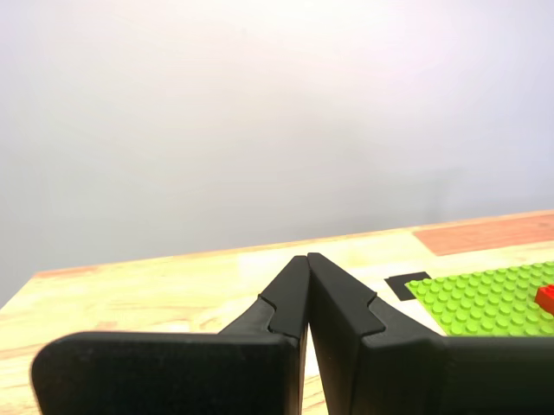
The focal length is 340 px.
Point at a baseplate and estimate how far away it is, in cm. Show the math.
Position in the image: (486, 296)
Endpoints: (416, 298), (534, 298)
Apparent size = 534 - 416 = 118 px
Real size: about 12.3 cm
Distance from the camera = focal length * real size / apparent size = 340 * 12.3 / 118 = 35.4 cm
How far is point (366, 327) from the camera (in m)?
0.061
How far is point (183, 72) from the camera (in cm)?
89.0
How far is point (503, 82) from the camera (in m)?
1.015
